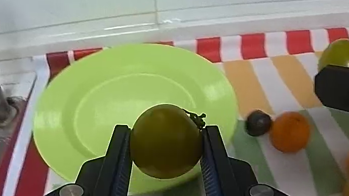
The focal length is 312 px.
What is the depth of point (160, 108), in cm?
11.6
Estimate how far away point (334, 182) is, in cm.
24.3
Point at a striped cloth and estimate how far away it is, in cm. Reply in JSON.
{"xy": [270, 76], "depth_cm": 38.3}
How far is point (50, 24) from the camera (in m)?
0.409
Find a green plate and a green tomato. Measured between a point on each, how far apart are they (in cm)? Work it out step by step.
Green plate: pixel (93, 107), depth ≈ 34.4 cm
Green tomato: pixel (166, 142), depth ≈ 10.7 cm
Offset in the image plane ≈ 8.6 cm
Depth offset = 34.4 - 10.7 = 23.7 cm
Total distance = √(offset in the image plane² + depth offset²) = √(8.6² + 23.7²) = 25.2 cm
